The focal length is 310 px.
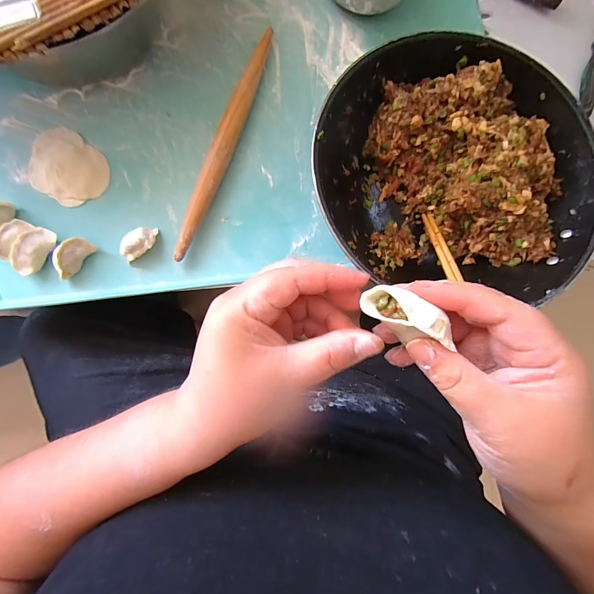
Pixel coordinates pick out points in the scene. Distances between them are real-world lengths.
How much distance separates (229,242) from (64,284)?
7.82 inches

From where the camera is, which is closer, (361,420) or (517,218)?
(361,420)

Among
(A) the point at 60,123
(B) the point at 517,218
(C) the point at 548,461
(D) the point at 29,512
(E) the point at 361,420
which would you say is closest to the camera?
(C) the point at 548,461

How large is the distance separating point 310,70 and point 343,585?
0.521 meters

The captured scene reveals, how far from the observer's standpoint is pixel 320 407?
0.298 meters

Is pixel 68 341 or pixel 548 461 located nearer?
pixel 548 461

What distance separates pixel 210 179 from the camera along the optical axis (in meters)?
0.366

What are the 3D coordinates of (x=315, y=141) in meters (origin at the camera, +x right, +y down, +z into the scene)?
(0.018, -0.156, 0.309)

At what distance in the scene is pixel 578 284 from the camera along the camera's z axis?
168.5cm

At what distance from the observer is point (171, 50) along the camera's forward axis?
0.401 metres

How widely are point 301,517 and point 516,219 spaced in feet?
1.185

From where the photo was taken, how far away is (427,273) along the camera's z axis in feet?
1.222

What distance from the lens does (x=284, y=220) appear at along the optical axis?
39.0 centimetres

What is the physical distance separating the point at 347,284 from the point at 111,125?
1.335ft

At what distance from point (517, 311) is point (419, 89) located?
0.325m

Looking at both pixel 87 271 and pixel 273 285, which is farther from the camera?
pixel 87 271

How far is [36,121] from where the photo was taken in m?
0.381

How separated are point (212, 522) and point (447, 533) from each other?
0.120 m

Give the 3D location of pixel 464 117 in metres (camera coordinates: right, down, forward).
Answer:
(0.186, -0.200, 0.342)

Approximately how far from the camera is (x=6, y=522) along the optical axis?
0.174 metres

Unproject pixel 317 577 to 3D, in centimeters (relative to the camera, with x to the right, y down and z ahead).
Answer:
(0.9, 12.7, 14.0)

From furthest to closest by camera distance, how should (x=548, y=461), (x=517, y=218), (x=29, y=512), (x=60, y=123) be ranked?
(x=60, y=123)
(x=517, y=218)
(x=29, y=512)
(x=548, y=461)

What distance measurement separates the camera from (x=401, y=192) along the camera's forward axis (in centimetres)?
39.9
